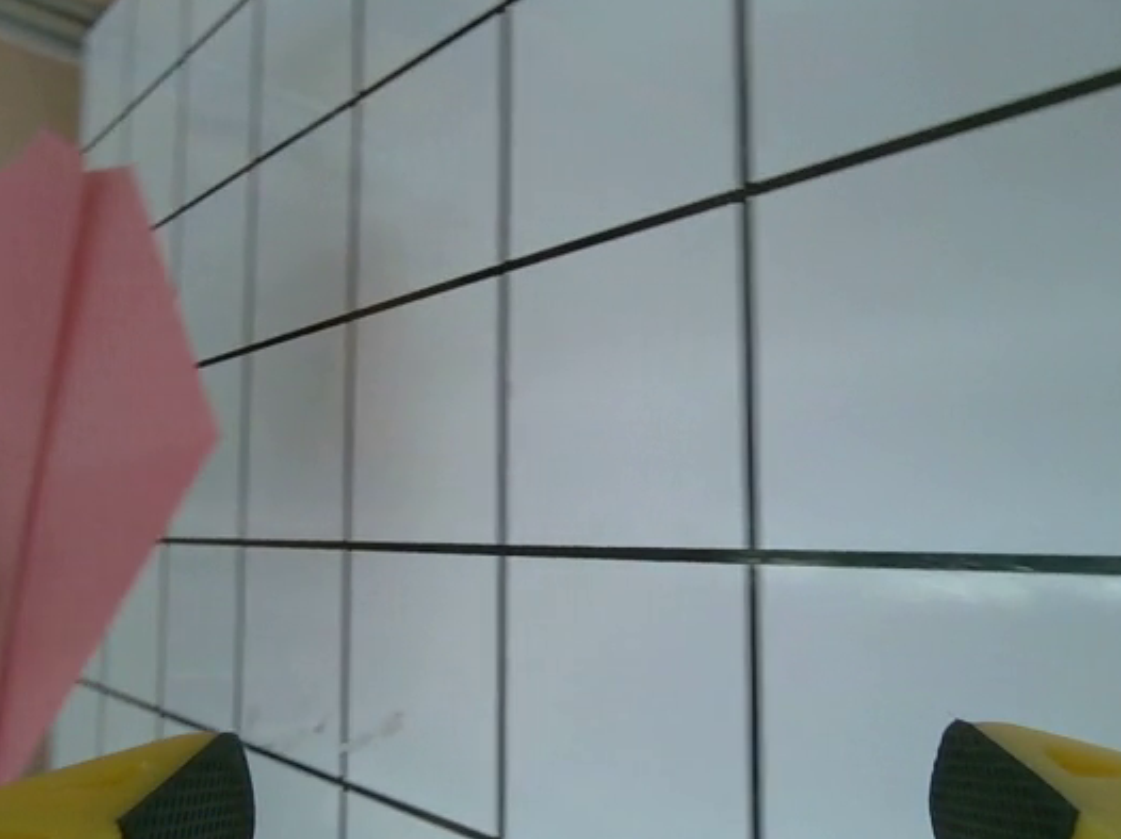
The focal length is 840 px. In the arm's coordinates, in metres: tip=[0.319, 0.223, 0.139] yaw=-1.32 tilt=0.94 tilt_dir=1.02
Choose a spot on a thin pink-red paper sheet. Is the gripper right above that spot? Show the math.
Thin pink-red paper sheet: at (54, 433)
Where the gripper would land: (990, 678)
Error right in the picture ≈ -0.207 m
Error up in the picture ≈ 0.070 m
Picture right, in the arm's axes = (cos(yaw), sin(yaw)) = (cos(-1.32), sin(-1.32)) = (0.248, -0.969)
Picture up, in the arm's axes = (-sin(yaw), cos(yaw)) = (0.969, 0.248)
Move = error right × picture right + error up × picture up = -0.207 × (0.248, -0.969) + 0.070 × (0.969, 0.248) = (0.016, 0.218) m
Goal = tip + move = (0.319, 0.223) + (0.016, 0.218) = (0.335, 0.441) m
Distance to move = √(0.016² + 0.218²) = 0.219 m
Lined up (within 0.02 m)? 0.219 ≥ 0.02, so no
